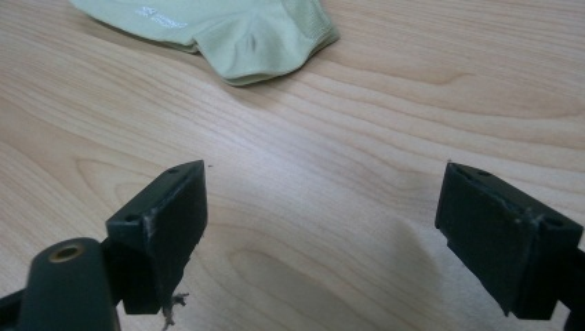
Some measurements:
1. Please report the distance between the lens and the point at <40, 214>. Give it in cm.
13.9 cm.
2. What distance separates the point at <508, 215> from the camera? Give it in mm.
67 mm.
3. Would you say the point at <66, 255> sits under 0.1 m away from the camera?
Yes.
